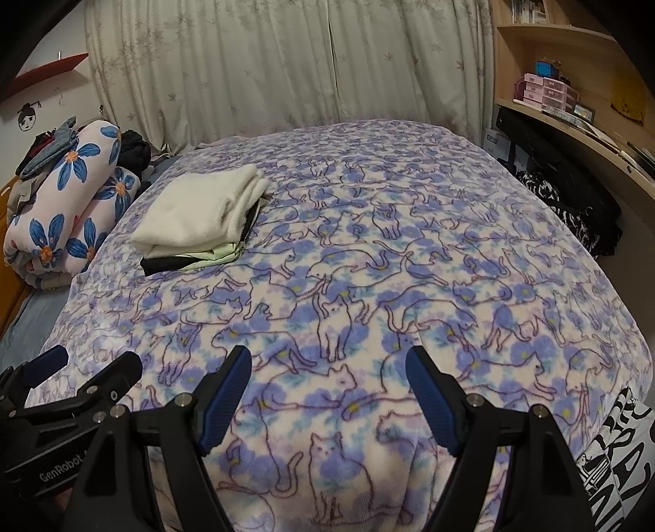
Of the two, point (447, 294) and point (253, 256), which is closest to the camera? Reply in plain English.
Looks like point (447, 294).
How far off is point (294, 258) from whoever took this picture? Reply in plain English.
Approximately 17.9 inches.
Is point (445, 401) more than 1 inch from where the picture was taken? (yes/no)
yes
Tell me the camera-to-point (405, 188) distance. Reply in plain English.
23.5 inches from the camera.
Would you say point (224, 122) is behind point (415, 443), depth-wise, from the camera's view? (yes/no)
yes
